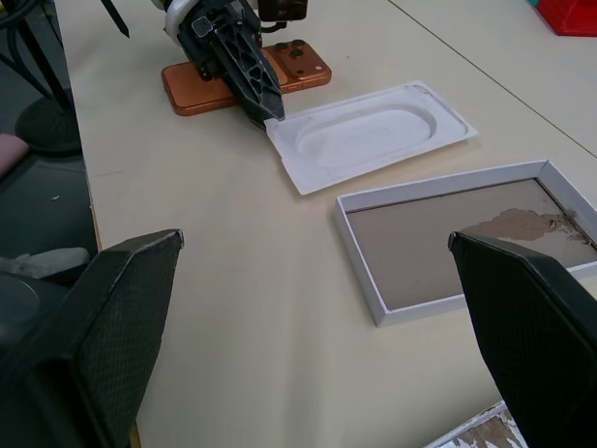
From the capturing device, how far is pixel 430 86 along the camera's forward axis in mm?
390

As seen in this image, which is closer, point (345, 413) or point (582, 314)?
point (582, 314)

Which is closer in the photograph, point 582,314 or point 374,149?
point 582,314

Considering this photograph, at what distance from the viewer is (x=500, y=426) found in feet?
0.615

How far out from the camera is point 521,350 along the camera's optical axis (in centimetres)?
7.2

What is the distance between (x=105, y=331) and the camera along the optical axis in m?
0.059

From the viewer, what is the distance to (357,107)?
35.9 centimetres

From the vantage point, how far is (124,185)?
30.7 cm

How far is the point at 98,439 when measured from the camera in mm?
57

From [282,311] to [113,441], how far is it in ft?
0.588

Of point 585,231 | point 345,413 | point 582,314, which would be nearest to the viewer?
point 582,314

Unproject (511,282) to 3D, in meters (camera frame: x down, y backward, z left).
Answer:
(0.011, -0.075, -0.042)

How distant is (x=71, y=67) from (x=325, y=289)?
0.373 metres

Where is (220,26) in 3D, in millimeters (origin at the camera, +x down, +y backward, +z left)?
(-157, -300, 62)

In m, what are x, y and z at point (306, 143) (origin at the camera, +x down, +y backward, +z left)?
(-0.070, -0.334, -0.007)

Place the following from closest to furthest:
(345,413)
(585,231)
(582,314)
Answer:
(582,314), (345,413), (585,231)

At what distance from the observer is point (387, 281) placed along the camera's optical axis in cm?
24.7

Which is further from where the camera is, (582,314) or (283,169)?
(283,169)

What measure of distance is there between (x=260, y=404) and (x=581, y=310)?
6.99 inches

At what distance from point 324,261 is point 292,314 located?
44 mm

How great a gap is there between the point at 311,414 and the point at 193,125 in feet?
0.862

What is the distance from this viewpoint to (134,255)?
71mm

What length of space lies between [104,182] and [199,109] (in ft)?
0.352
